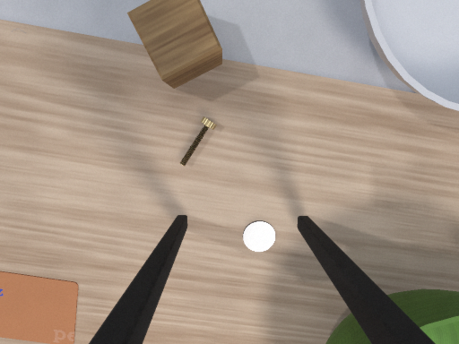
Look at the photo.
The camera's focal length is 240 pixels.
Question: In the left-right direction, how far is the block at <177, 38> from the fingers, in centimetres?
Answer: 3.3 centimetres left

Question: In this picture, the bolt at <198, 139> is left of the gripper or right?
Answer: Left

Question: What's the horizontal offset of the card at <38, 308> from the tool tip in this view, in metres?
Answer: 0.146 metres left

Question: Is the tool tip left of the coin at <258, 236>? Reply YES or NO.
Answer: YES

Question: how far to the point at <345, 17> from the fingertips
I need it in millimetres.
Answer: 141 millimetres

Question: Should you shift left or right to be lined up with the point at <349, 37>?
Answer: Right

